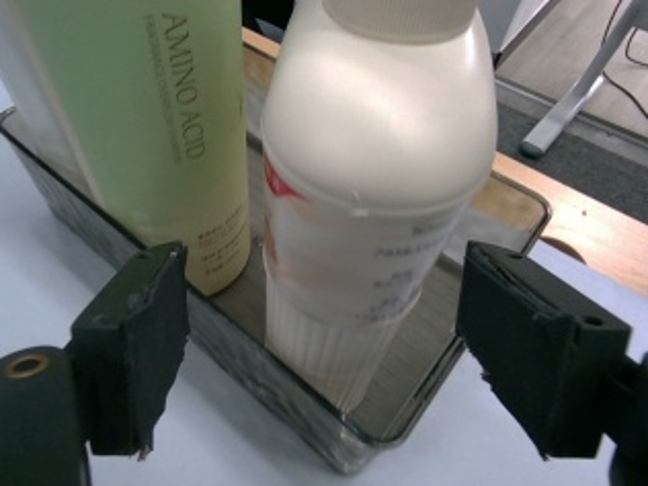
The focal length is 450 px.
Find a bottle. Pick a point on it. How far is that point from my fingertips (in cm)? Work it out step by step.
Where the fingertips would meet: at (319, 271), depth ~ 11.2 cm
Bottle: at (380, 115), depth ~ 8.6 cm
Ahead = object depth - fingertip depth = 8.6 - 11.2 = -2.6 cm
Right of the fingertips ~ 1.0 cm
Down from the fingertips ~ -3.2 cm
Total distance = sqrt(ahead**2 + right**2 + down**2) = sqrt((-2.6)**2 + 1.0**2 + (-3.2)**2) = 4.2 cm
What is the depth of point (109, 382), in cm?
6.9
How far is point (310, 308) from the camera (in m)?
0.133
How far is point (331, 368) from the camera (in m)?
0.162
